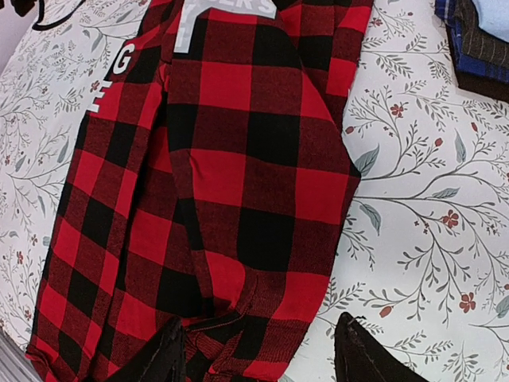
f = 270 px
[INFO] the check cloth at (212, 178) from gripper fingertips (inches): 4.6
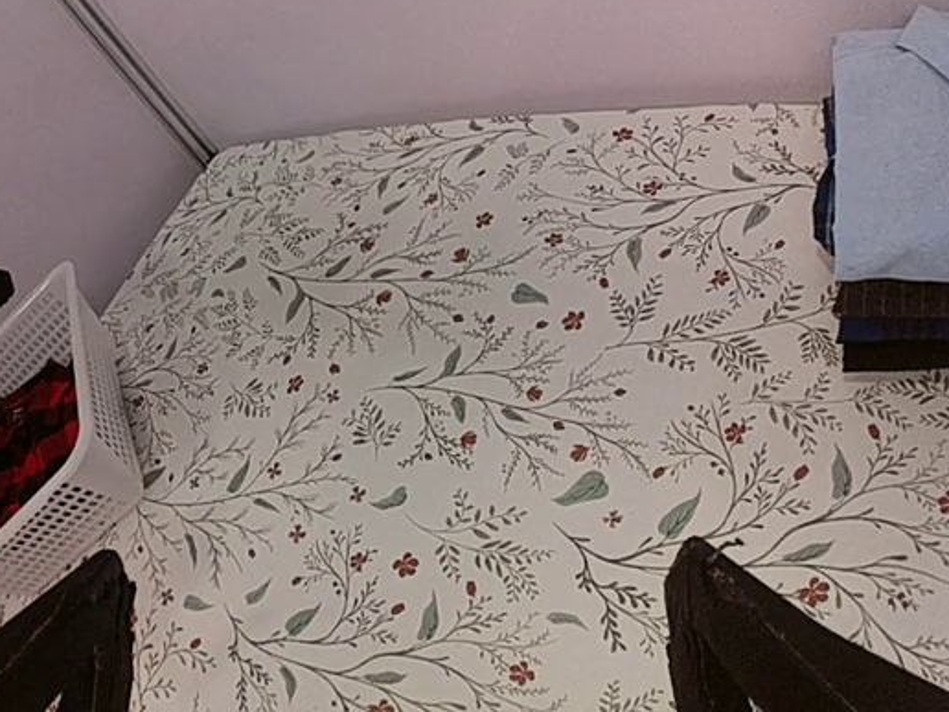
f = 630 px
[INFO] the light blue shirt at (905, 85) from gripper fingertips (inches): 15.2
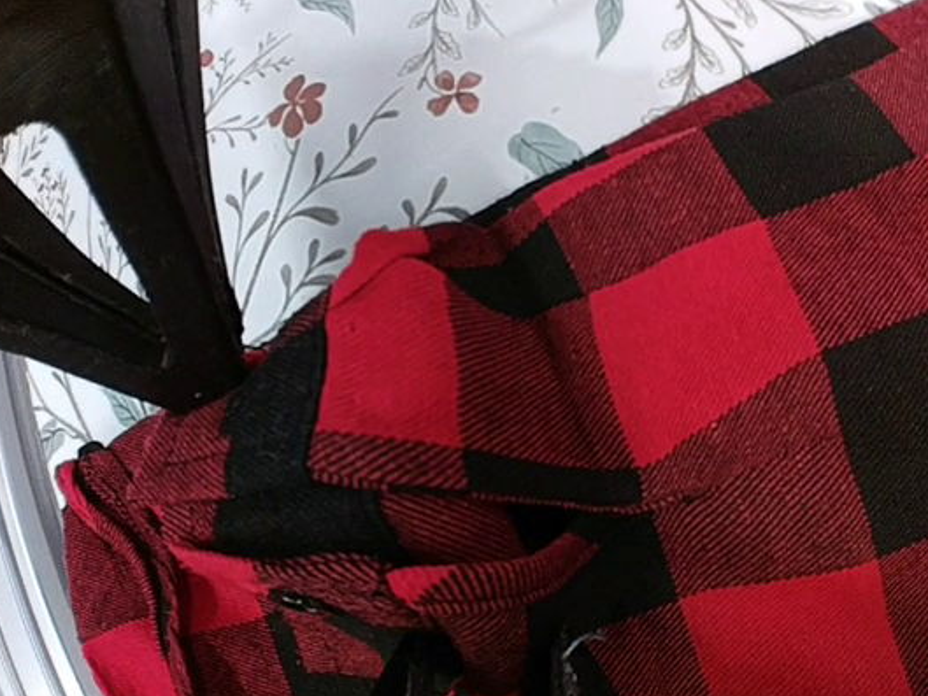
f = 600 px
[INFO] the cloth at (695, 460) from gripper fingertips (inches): 1.9
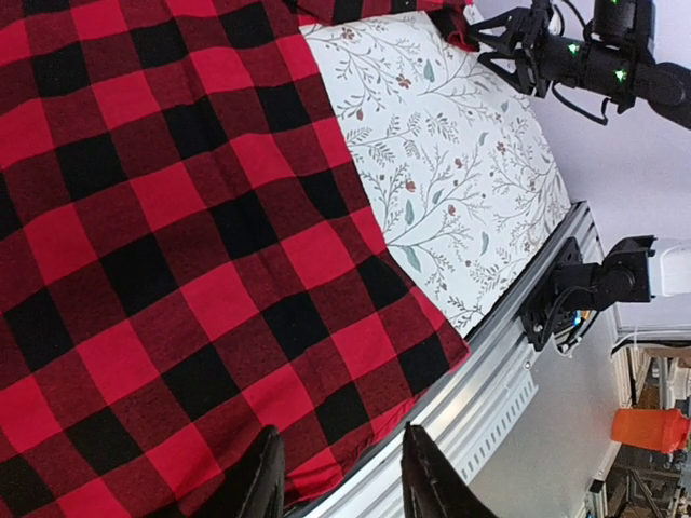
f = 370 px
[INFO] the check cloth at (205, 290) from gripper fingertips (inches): 6.4
